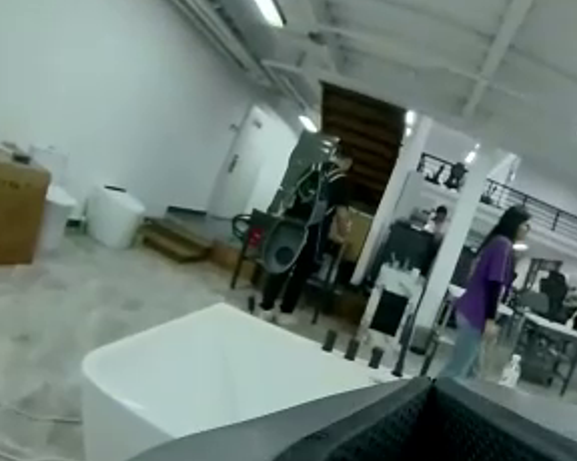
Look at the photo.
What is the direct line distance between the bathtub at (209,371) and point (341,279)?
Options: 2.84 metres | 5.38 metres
2.84 metres
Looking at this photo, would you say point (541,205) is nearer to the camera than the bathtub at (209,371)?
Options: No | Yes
No
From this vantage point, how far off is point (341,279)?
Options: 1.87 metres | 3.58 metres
3.58 metres
